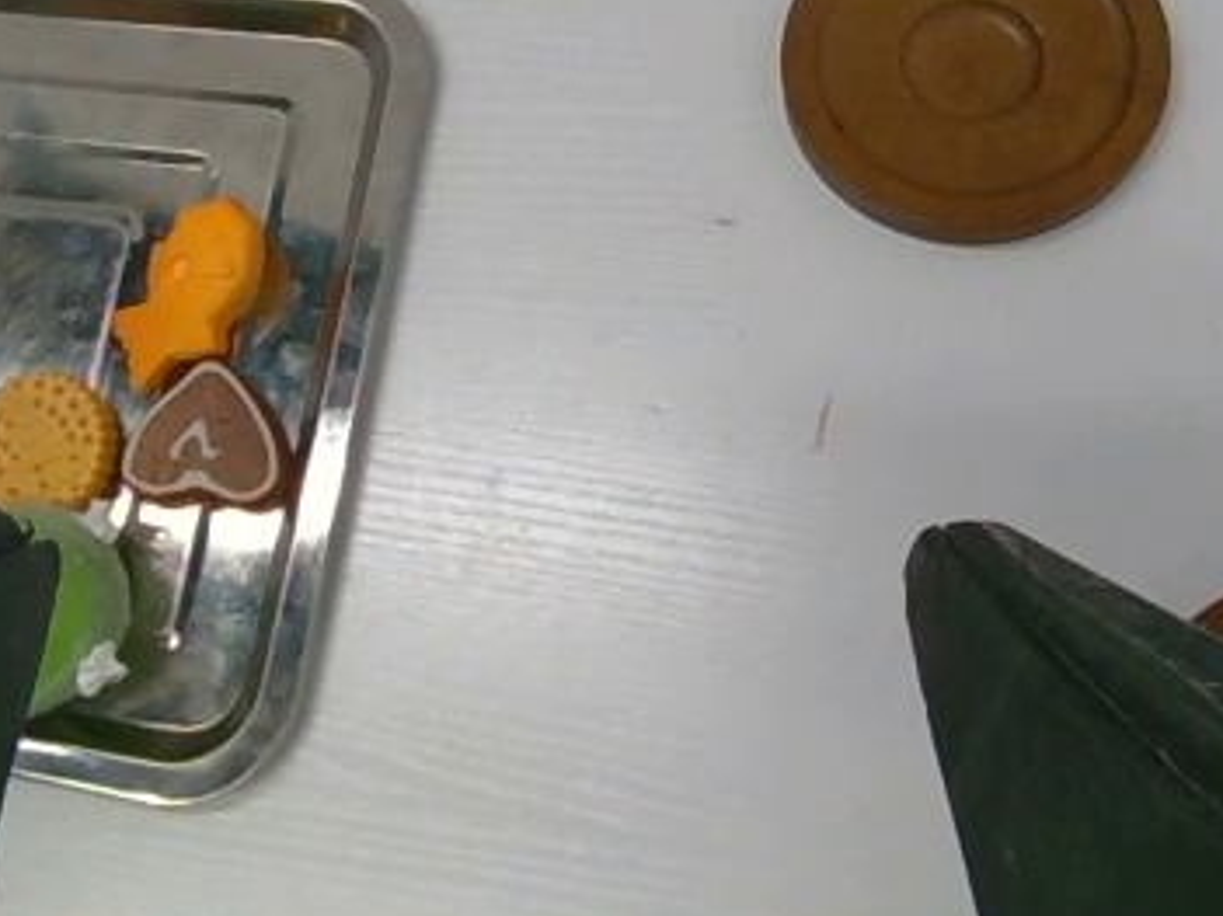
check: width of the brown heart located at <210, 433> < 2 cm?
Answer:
nope
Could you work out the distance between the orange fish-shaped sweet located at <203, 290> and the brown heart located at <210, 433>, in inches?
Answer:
about 1.7 in
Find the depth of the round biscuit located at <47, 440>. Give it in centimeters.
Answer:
about 45.1 cm
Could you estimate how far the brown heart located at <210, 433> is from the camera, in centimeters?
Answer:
about 44.4 cm
